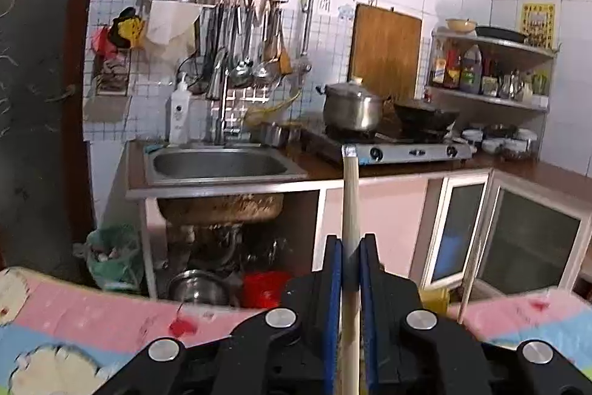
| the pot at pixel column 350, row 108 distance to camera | 143 cm |
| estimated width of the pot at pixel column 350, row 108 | 24 cm |
